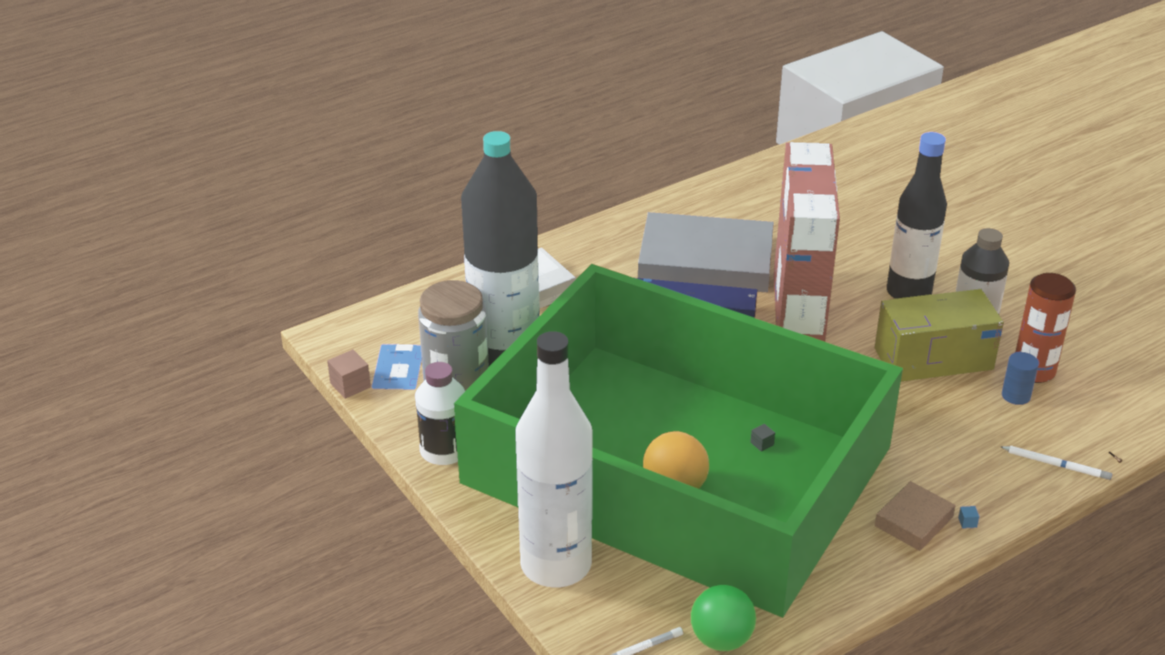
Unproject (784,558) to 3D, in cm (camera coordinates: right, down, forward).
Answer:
(20.1, 23.0, 156.5)

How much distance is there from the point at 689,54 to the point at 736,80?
180 millimetres

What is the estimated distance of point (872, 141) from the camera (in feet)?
7.728

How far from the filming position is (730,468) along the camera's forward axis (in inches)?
70.35

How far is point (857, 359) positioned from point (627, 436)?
282 millimetres

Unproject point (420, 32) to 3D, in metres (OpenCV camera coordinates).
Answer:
(-0.435, -0.790, 4.192)

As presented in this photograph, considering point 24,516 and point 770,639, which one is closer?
point 770,639

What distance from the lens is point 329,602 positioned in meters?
2.598

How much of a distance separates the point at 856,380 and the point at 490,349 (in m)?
0.444

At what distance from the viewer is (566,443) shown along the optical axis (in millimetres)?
1533

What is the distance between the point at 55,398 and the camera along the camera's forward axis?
9.868ft

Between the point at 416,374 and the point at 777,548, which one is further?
the point at 416,374

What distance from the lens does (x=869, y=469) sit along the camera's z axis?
1.758 metres

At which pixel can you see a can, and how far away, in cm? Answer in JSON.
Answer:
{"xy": [1046, 321], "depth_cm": 184.9}

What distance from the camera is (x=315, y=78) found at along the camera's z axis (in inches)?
157.22

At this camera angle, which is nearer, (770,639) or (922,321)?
(770,639)

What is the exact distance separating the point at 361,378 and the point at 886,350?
2.100ft

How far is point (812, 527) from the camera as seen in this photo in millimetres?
1603
